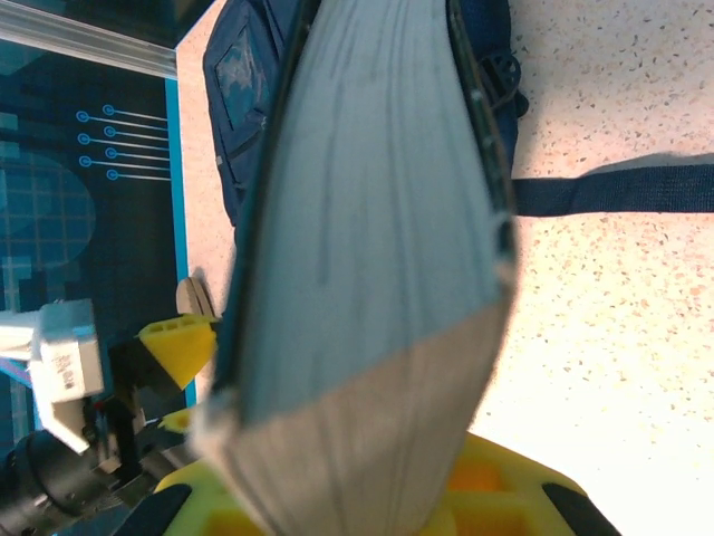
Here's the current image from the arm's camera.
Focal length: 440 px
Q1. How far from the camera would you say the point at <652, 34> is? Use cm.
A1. 23 cm

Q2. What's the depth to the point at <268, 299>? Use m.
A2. 0.05 m

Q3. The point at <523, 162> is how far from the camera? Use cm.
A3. 29 cm

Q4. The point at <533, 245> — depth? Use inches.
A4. 11 in

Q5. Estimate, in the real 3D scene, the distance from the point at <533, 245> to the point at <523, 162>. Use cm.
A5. 6 cm

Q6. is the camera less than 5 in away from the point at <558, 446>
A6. No

